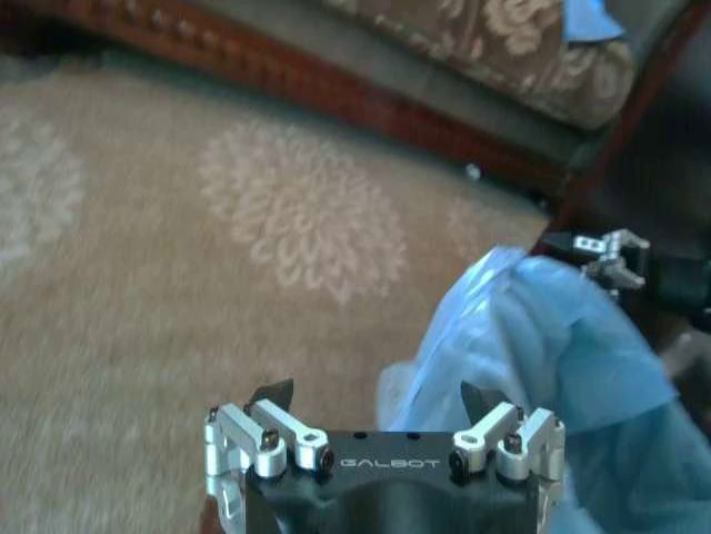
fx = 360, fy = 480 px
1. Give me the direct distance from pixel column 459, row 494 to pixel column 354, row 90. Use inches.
32.2
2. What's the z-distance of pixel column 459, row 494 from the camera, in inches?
4.4
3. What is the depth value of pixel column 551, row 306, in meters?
0.332
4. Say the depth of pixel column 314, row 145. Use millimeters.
908
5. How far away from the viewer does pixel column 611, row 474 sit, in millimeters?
320
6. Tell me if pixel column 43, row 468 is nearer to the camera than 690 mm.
yes
